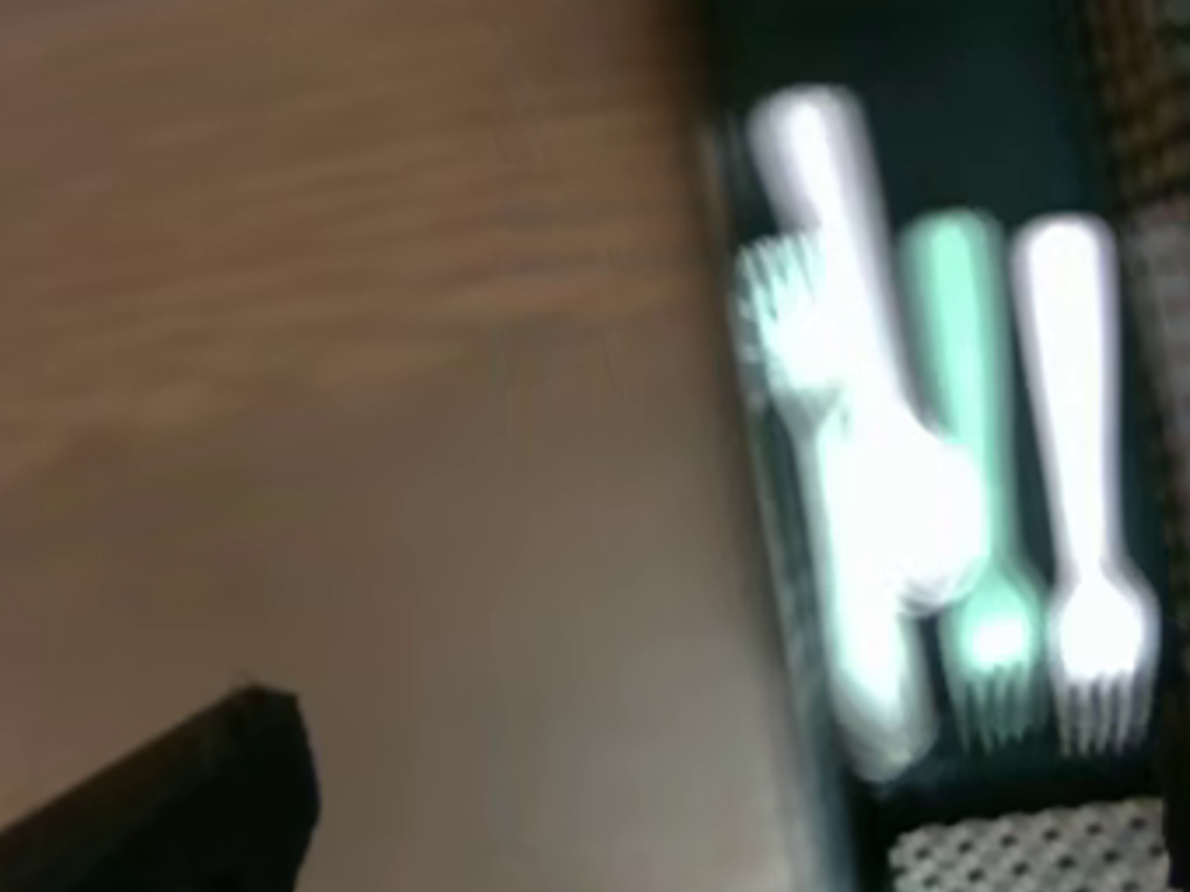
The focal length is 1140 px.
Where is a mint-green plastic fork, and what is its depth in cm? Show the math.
Pixel: (950, 246)
Edges: (951, 215), (1005, 744)
Span in the image = sqrt((1005 - 951)**2 + (744 - 215)**2) = 532 px
Physical span ~ 15.9 cm
Distance = focal length * physical span / span in the image = 1140 * 15.9 / 532 = 34.1 cm
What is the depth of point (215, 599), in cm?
35.7
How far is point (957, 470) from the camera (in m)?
0.340
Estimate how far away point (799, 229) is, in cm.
34.7
